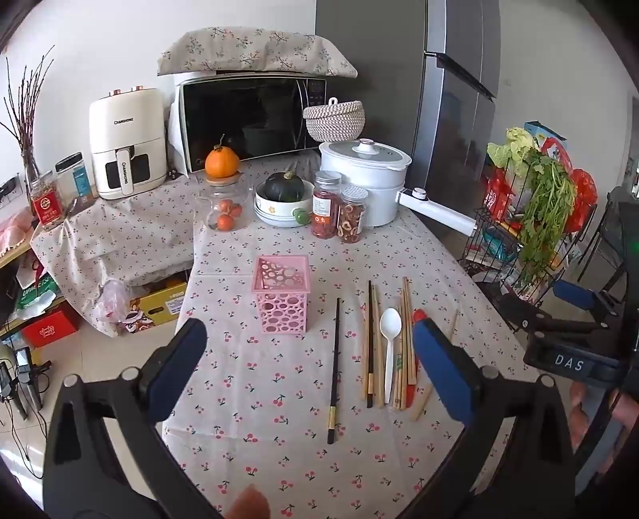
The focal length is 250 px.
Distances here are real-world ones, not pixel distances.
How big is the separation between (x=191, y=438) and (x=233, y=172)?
510 mm

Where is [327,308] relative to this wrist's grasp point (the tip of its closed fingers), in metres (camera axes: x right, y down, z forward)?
(0.032, 0.061, 0.275)

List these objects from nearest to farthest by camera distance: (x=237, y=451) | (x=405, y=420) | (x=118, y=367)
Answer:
1. (x=237, y=451)
2. (x=405, y=420)
3. (x=118, y=367)

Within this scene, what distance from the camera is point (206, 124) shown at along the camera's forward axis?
520 millimetres

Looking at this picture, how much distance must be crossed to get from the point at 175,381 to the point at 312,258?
438mm

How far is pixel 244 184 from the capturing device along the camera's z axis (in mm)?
566

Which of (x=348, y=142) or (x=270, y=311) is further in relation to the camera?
(x=348, y=142)

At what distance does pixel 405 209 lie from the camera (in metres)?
0.695

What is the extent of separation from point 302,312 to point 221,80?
1.851 ft

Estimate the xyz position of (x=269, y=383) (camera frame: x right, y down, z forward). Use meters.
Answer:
(-0.053, 0.176, 0.292)

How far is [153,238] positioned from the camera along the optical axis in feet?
1.963

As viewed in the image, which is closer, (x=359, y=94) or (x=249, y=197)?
(x=249, y=197)

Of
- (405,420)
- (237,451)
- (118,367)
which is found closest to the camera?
(237,451)

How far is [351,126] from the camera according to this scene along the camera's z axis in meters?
0.567

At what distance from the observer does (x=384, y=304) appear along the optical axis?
0.415m

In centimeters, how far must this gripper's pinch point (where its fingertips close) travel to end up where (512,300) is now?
14.9

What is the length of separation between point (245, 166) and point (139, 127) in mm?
343

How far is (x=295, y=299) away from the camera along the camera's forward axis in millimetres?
318

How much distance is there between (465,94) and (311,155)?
2.094 ft

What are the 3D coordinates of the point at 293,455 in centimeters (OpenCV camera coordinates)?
(-1.8, 23.6, 21.1)

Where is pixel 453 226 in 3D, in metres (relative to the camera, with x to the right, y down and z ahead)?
(0.329, -0.055, 0.486)

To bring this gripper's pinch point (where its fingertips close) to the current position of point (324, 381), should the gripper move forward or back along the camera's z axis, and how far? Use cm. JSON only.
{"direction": "forward", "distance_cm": 16.7}

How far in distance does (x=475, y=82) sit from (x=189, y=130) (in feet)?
3.382

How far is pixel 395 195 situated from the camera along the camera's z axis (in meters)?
0.548

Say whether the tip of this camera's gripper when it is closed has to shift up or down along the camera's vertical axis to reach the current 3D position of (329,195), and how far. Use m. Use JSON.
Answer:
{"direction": "up", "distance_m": 0.150}

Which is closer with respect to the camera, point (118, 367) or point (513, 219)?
point (513, 219)

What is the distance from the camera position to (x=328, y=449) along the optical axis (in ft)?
0.716
